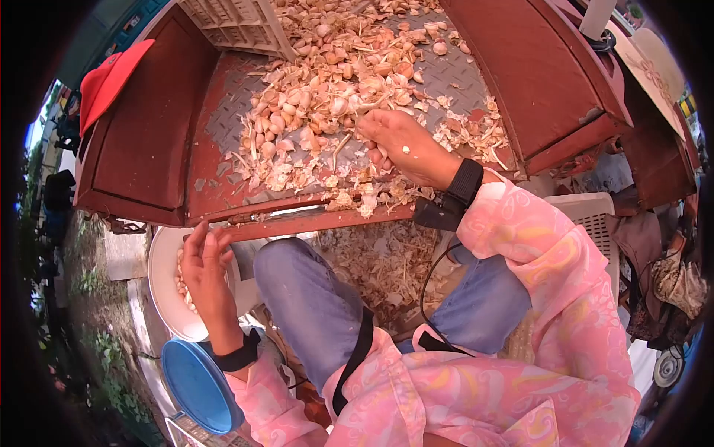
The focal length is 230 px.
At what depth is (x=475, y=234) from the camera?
0.787 feet

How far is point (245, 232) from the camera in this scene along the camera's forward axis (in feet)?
1.052

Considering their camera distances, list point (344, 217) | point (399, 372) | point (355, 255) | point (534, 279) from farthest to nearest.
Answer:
1. point (355, 255)
2. point (344, 217)
3. point (399, 372)
4. point (534, 279)

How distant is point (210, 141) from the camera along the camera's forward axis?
356 mm

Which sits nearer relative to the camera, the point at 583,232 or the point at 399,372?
the point at 583,232

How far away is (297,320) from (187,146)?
1.287ft

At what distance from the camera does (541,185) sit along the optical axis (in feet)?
2.287

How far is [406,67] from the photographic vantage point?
0.339 m

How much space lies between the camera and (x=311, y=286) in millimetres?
347

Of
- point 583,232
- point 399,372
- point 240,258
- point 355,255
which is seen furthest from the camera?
point 355,255

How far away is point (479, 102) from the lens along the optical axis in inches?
13.37

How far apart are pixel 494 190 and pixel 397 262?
0.492 metres

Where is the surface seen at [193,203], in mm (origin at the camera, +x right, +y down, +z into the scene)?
(-324, -47, 340)

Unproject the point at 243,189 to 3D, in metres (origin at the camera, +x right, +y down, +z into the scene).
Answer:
(-0.200, -0.063, 0.334)

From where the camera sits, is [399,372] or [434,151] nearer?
[434,151]

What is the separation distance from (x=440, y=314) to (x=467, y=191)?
0.865ft

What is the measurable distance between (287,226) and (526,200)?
0.316m

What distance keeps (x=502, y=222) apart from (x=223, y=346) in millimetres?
337

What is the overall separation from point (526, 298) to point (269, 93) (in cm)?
53.4

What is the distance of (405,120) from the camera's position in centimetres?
22.2

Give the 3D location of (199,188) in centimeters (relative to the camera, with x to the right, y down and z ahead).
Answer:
(-31.2, -7.4, 34.3)

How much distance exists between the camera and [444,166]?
214mm
